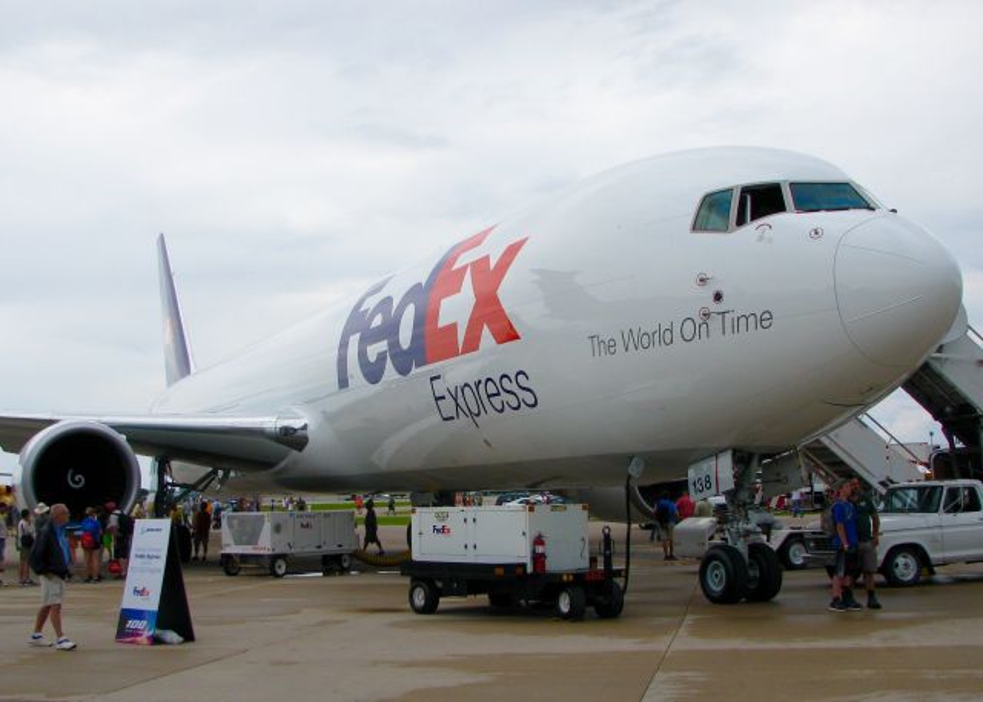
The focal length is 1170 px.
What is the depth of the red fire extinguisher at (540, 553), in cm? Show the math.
Edges: (539, 533), (539, 573)
True span ≈ 37.8 cm
Span in the image = 573 - 533 = 40 px
Distance = focal length × true span / span in the image = 1170 × 37.8 / 40 = 1105.7 cm
